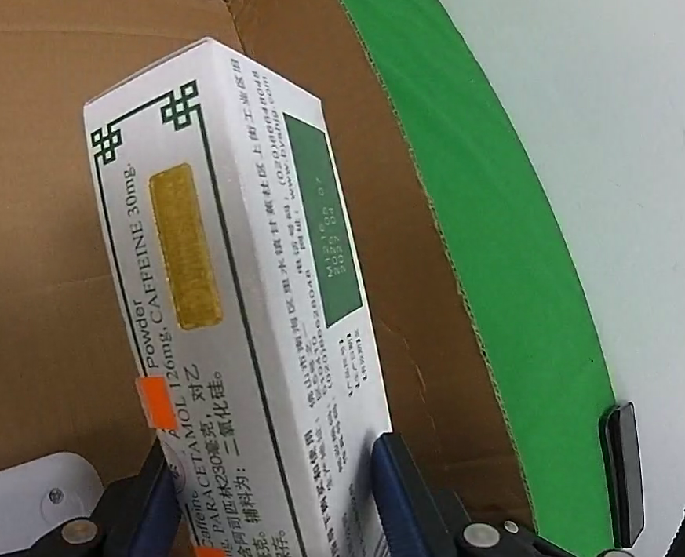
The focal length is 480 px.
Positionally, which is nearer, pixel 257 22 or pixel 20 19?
pixel 20 19

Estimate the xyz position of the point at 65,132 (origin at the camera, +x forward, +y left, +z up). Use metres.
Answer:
(0.163, 0.108, 0.060)

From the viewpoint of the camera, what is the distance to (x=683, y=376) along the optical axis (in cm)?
47.2

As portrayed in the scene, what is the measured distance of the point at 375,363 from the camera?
13.0 centimetres

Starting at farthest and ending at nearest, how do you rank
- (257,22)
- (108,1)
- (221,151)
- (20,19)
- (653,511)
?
(653,511) > (257,22) > (108,1) > (20,19) > (221,151)

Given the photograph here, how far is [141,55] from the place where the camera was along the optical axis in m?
0.199

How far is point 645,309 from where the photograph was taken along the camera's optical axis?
1.638ft

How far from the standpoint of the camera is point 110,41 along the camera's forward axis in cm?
18.9

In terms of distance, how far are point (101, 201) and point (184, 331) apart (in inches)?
1.29

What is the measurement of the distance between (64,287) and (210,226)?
0.313 ft

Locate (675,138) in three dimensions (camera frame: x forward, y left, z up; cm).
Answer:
(44.1, -38.6, 16.5)

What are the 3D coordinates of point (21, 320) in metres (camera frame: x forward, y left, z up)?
(0.132, 0.105, -0.012)

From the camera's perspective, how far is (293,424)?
87 millimetres

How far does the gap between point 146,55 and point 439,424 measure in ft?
0.716

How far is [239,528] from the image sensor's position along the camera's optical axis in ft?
0.308

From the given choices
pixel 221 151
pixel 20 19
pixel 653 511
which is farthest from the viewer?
pixel 653 511

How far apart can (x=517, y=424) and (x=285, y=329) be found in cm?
29.6

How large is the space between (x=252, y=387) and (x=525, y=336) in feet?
1.110

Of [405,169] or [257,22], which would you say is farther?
[257,22]

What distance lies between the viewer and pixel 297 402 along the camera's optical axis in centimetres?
8.9

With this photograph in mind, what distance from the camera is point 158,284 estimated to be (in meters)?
0.089

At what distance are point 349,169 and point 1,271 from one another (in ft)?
0.495
